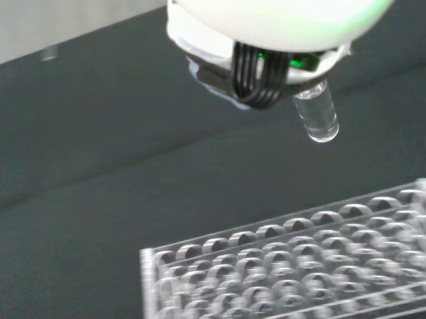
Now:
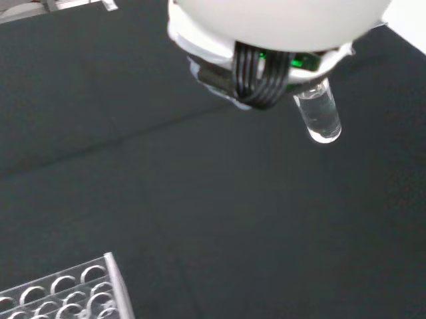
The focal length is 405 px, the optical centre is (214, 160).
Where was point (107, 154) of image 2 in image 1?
[372, 97]
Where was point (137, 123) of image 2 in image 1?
[399, 66]
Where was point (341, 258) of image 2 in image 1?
out of view
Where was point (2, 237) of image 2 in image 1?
[285, 170]
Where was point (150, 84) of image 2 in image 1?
[405, 26]
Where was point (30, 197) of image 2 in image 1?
[303, 135]
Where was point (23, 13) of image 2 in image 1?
out of view
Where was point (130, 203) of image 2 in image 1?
[407, 144]
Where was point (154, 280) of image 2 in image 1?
out of view
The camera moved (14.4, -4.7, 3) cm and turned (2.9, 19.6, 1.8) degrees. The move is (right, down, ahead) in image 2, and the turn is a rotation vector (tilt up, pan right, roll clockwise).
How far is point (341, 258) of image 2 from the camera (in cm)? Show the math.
Match in image 1: out of view, so can't triangulate
Depth by eye ≈ 42.5 cm
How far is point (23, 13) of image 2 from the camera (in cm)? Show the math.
Match in image 1: out of view, so can't triangulate
Depth by eye ≈ 92.6 cm
